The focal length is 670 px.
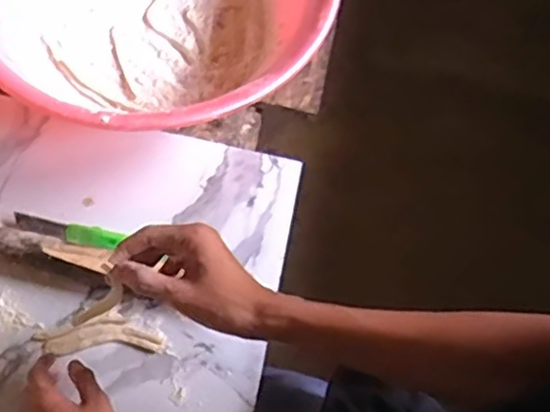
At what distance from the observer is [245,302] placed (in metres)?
0.52

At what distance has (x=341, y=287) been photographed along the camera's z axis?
1.73 metres

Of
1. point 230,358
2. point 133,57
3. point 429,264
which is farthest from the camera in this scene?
point 429,264

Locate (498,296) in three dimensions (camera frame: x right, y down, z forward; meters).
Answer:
(0.529, 0.223, 1.759)

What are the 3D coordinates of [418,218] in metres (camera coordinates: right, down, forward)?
(0.356, 0.033, 1.819)

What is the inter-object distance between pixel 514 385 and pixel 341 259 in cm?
129.1

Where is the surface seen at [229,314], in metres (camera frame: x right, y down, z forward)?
(-0.035, 0.084, 0.519)

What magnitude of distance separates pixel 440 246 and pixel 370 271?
190mm

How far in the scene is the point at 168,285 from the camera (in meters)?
0.52

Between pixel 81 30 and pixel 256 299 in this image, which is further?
pixel 81 30

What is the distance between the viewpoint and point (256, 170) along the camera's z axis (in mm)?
763

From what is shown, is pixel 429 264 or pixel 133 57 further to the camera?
pixel 429 264

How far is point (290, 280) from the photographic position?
167.7 cm

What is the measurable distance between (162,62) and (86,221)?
220mm

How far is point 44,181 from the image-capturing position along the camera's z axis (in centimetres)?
70.4

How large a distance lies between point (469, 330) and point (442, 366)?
31mm

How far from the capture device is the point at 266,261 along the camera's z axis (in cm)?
72.3

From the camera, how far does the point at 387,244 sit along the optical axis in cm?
179.4

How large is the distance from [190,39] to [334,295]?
102.0 cm

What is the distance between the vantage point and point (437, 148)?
1853 mm

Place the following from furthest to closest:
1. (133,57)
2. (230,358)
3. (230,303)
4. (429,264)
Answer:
(429,264) → (133,57) → (230,358) → (230,303)

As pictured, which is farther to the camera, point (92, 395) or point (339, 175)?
point (339, 175)

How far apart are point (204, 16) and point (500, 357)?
0.55 meters
